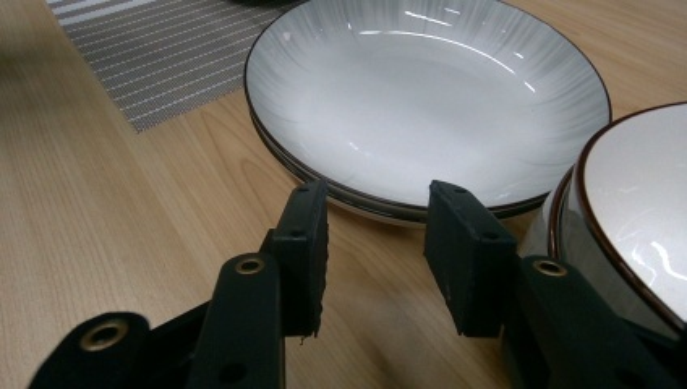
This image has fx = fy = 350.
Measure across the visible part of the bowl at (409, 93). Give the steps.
Real size ≈ 16.4 cm
Opposite edges: (250, 111), (610, 111)
Size in pixels = 610 − 250 = 360 px
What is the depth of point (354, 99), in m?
0.207
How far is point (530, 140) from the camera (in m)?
0.182
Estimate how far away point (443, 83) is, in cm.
21.8
